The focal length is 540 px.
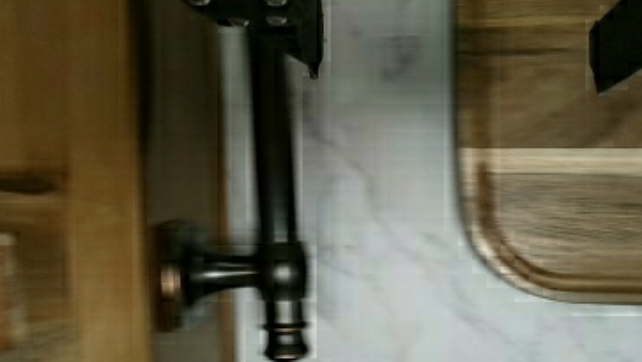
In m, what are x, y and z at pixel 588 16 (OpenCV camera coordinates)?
(0.158, -0.097, 0.317)

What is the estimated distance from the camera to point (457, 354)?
1.072ft

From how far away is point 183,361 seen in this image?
0.26 meters

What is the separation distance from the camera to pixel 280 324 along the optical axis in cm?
25.7

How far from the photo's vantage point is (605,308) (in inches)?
12.49

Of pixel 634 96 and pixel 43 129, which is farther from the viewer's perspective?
pixel 634 96

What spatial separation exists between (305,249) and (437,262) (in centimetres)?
10.4

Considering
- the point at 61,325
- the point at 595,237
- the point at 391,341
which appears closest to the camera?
the point at 61,325

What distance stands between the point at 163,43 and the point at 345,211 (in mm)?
145

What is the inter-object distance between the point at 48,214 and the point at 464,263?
0.23 metres

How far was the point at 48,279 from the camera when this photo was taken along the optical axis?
21.3cm

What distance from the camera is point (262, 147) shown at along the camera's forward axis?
0.27 metres

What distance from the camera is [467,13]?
1.072 ft

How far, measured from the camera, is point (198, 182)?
1.000 feet

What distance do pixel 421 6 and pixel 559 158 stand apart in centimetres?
12.6

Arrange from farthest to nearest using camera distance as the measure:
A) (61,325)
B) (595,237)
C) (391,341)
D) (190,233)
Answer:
(391,341), (595,237), (190,233), (61,325)

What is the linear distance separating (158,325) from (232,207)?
0.12 metres

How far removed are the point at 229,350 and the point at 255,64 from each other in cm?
17.2

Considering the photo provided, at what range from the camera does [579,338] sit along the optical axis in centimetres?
31.8

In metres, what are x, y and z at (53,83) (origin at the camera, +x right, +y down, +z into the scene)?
(-0.110, -0.040, 0.233)

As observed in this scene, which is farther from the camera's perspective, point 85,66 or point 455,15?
point 455,15

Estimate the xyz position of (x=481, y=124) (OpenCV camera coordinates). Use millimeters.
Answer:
(95, -34, 320)

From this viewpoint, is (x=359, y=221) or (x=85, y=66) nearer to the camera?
(x=85, y=66)
